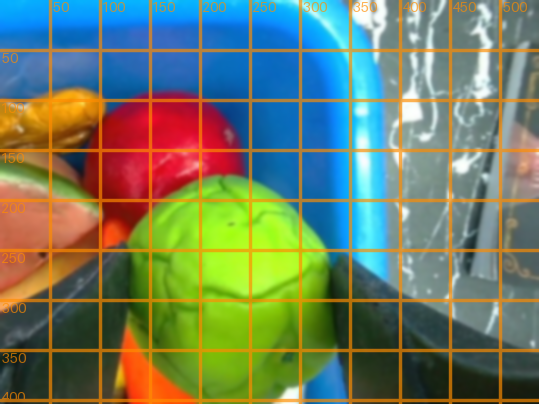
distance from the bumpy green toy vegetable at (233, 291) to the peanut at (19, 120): 13 cm
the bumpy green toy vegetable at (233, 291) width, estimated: 6 cm
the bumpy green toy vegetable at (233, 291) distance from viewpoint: 12 cm
